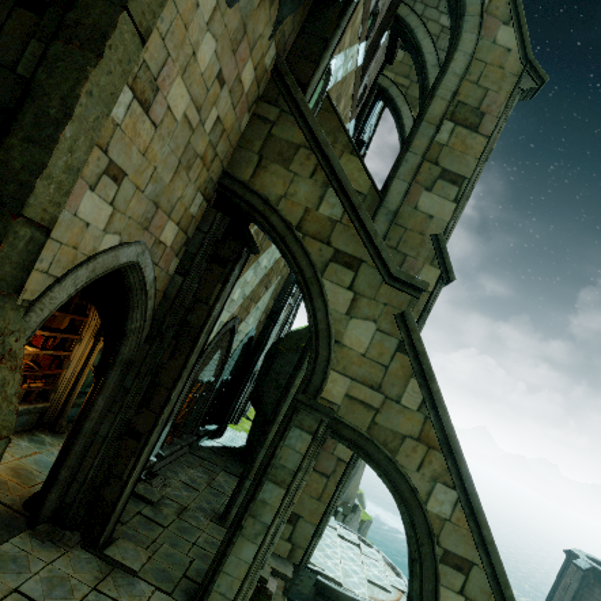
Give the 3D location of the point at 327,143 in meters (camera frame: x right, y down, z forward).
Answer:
(0.50, -2.94, 8.70)

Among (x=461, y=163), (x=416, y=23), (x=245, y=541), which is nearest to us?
(x=245, y=541)

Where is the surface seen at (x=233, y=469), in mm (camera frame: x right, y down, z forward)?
(-2721, 6875, 16858)

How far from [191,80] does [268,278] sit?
11196 millimetres

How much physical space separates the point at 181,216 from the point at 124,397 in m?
3.65

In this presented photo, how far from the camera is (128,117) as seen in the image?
5.53m

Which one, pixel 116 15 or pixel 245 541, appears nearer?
pixel 116 15

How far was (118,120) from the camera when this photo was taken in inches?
212

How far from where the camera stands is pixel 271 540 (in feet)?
25.5

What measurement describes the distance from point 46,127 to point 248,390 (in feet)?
71.3

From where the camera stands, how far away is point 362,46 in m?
15.3

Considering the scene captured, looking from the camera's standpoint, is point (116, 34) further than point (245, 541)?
No

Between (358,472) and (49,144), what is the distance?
18.3 m

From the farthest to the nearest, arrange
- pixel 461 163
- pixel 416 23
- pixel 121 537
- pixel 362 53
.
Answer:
pixel 416 23
pixel 362 53
pixel 461 163
pixel 121 537

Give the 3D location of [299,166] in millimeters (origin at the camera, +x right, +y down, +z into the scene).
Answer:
(-21, -2560, 8848)

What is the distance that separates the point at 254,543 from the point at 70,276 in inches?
222

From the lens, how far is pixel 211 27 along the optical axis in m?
6.47

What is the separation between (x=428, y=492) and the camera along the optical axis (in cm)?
774

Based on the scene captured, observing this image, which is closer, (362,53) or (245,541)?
(245,541)

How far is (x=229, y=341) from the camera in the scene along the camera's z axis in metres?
16.0

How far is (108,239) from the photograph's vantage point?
20.1ft

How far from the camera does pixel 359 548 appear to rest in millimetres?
15533

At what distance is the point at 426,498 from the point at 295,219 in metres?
5.81
